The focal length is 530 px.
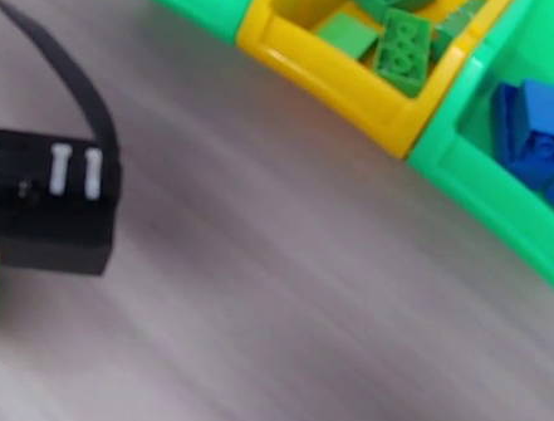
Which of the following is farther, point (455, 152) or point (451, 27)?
point (451, 27)

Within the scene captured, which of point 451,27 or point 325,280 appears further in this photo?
point 451,27

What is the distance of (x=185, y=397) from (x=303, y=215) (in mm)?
113

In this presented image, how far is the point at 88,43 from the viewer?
1.106 ft

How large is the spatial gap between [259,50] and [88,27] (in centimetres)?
14.1

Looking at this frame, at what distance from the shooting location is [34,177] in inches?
6.16

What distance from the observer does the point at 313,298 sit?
0.861ft

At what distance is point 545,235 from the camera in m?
0.24

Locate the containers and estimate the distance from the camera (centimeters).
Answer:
[359,114], 27.4 centimeters

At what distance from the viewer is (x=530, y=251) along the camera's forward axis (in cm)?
24.5

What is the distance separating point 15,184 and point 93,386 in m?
0.12

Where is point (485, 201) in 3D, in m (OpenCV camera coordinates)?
(0.107, -0.005, 0.253)

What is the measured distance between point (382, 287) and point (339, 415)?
70mm

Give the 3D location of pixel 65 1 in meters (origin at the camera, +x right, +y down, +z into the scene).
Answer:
(-0.160, -0.162, 0.358)

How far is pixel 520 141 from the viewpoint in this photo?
0.26 metres

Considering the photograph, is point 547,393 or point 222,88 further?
point 222,88

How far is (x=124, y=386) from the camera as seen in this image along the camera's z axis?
0.23 m

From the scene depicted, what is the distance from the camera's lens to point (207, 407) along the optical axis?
233 mm
